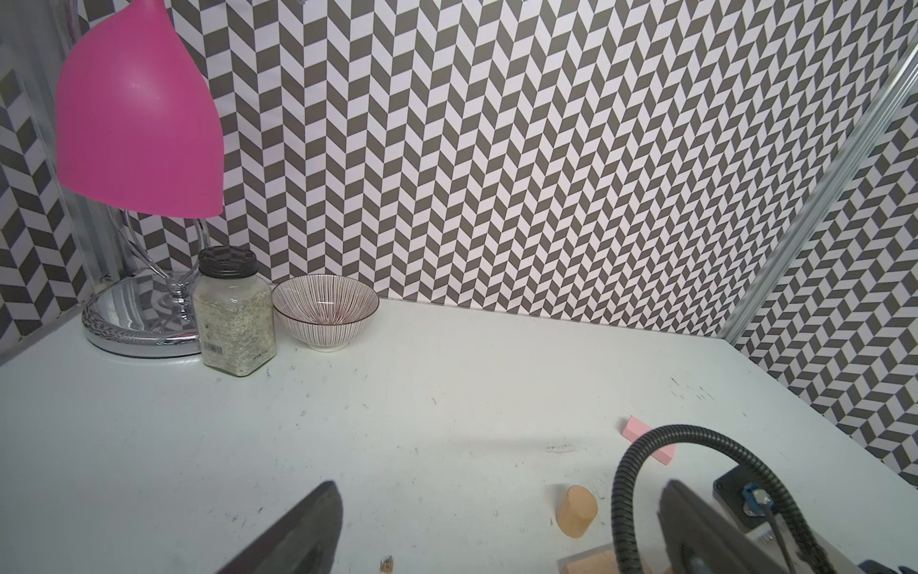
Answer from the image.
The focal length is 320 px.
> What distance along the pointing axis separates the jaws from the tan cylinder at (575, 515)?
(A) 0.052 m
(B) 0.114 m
(B) 0.114 m
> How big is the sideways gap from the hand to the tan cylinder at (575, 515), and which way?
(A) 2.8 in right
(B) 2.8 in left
(A) 2.8 in right
